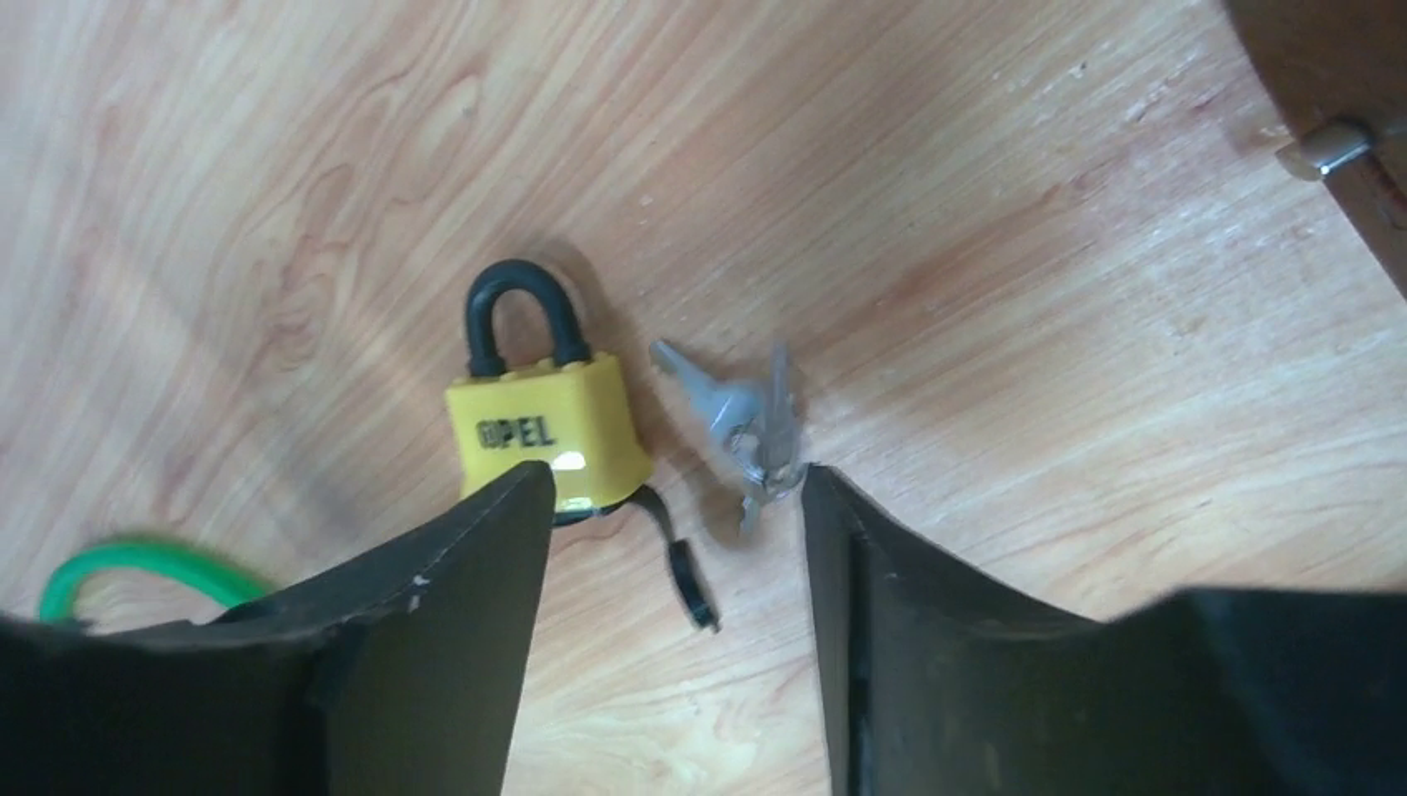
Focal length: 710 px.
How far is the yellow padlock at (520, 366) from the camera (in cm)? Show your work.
Real size ≈ 6.7 cm
Opposite edges: (489, 267), (570, 521)
Size in pixels = √((570 − 489)² + (521 − 267)²) = 267 px
Distance = focal length × real size / size in pixels = 710 × 6.7 / 267 = 17.8 cm
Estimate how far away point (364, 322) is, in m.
0.219
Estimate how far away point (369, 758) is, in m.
0.072
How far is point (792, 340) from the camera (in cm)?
16.8
